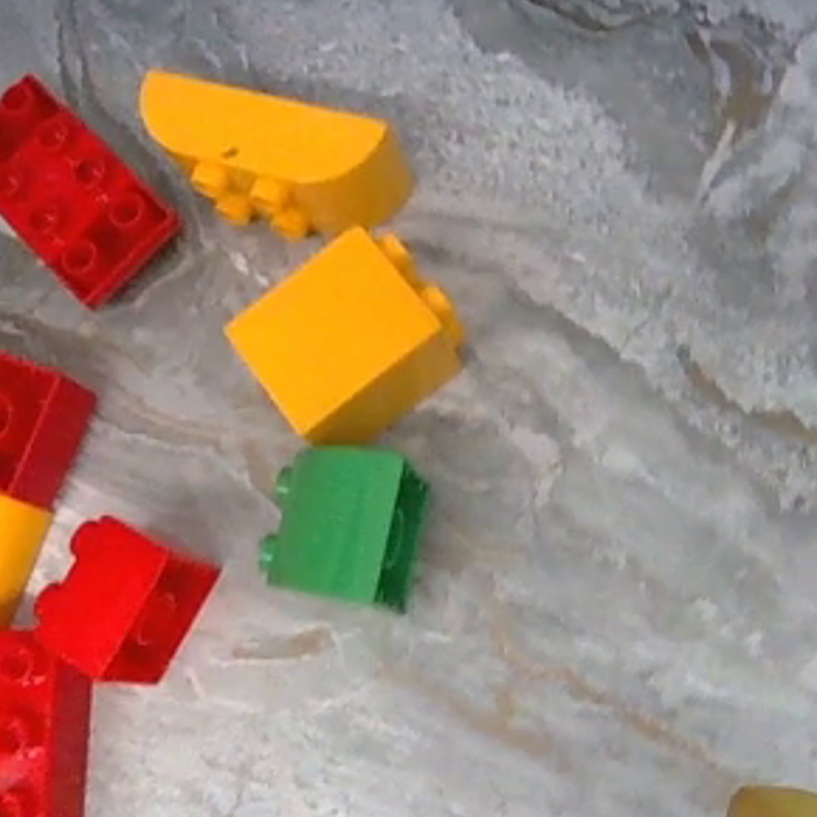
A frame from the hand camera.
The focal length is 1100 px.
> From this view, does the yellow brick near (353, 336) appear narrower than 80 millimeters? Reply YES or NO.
YES
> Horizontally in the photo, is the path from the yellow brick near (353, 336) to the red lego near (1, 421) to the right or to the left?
left
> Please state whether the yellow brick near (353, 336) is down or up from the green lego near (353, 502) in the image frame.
up
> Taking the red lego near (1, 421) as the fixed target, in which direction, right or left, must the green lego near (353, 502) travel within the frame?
left
